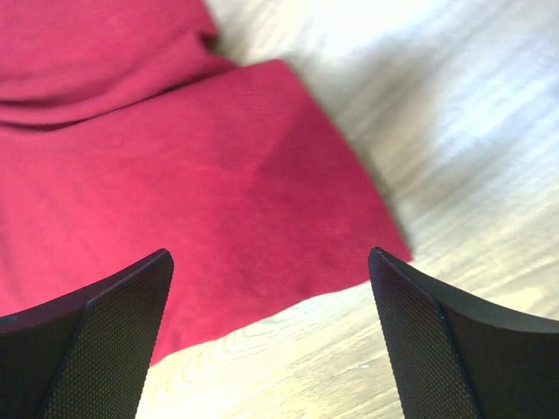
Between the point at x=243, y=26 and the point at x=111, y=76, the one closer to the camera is the point at x=243, y=26.
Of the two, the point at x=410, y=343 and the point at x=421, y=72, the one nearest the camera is the point at x=410, y=343.
